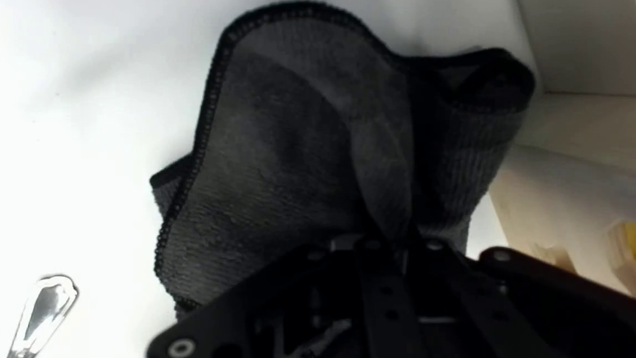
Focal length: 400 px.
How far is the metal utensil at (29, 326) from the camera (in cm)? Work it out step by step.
True size ≈ 1.8 cm
Edges: (19, 319), (50, 339)
Apparent size = √((50 − 19)² + (339 − 319)²) = 37 px
Distance from the camera = focal length × true size / apparent size = 400 × 1.8 / 37 = 19.5 cm
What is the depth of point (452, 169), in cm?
12.9
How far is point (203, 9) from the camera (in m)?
0.183
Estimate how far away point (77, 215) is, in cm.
20.0
